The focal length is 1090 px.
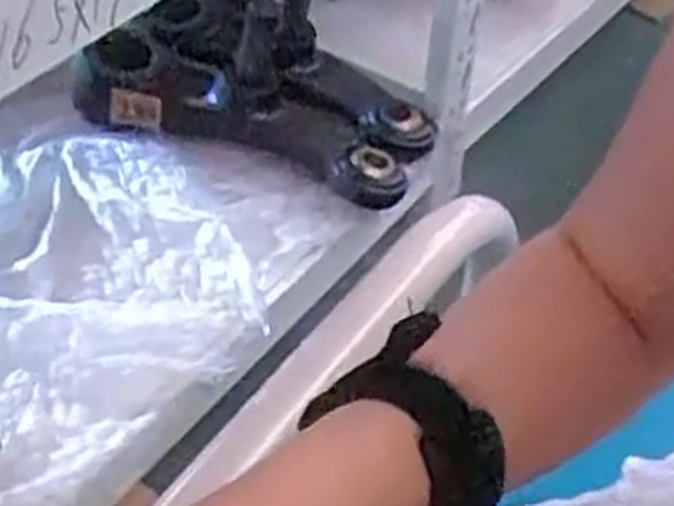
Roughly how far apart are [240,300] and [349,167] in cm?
14.3

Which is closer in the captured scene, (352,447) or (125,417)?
(352,447)

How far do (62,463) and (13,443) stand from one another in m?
0.034

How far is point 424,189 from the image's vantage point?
95.9cm

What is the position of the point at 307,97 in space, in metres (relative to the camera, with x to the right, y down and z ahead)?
(-0.026, -0.136, 0.950)

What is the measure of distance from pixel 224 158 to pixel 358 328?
37.9 centimetres

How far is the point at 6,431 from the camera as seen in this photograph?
0.727m

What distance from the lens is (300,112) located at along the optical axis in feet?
3.105

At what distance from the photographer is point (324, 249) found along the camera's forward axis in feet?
2.839

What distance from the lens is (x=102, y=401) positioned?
74.7cm

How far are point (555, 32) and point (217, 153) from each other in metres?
0.367

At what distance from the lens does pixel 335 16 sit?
1002 mm

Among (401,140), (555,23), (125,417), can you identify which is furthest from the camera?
(555,23)

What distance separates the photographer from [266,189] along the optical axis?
919 mm

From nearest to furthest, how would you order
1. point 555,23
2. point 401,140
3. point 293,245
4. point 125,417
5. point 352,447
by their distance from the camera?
point 352,447
point 125,417
point 293,245
point 401,140
point 555,23

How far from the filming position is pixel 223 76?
2.992 ft

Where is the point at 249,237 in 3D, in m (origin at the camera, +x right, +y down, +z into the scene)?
(-0.069, -0.012, 0.849)

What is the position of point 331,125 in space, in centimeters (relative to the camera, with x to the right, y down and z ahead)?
(-0.5, -11.4, 97.4)

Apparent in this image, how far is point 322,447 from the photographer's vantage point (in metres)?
0.292

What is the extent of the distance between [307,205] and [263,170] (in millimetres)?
65

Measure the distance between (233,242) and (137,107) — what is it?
0.599 ft

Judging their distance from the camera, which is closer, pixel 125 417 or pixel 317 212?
pixel 125 417

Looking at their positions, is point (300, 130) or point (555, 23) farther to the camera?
point (555, 23)
